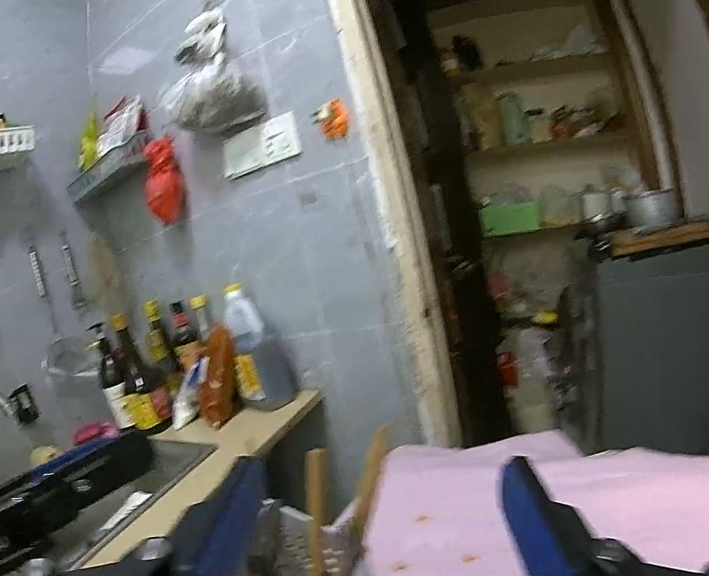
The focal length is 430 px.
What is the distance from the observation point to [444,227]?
152.0 centimetres

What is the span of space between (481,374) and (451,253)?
0.464 m

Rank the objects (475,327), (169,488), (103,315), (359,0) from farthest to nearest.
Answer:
(475,327), (103,315), (359,0), (169,488)

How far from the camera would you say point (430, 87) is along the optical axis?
143.8 centimetres

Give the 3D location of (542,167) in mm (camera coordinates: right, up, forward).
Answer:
(851, 585, 1789)

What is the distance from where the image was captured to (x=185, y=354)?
90.5 centimetres

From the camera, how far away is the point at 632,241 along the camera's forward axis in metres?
0.923

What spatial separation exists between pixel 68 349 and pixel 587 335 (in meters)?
1.389

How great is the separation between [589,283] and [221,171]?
0.922 metres

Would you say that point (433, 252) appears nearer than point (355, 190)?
No

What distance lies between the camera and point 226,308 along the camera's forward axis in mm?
824

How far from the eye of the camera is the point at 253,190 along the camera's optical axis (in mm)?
817

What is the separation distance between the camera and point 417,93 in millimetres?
1445

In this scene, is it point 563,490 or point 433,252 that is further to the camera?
point 433,252

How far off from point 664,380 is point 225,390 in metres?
1.059

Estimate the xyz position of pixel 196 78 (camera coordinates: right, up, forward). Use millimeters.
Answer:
(-304, 414, 715)

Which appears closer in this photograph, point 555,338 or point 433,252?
point 433,252

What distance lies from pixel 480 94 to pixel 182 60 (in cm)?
147.8

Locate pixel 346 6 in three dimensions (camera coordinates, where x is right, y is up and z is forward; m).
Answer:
(-0.023, 0.529, 0.671)

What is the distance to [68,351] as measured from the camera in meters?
0.849

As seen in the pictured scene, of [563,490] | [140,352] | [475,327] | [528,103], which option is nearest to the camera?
[563,490]

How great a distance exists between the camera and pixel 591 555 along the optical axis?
0.209 ft

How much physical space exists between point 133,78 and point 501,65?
148.4 centimetres
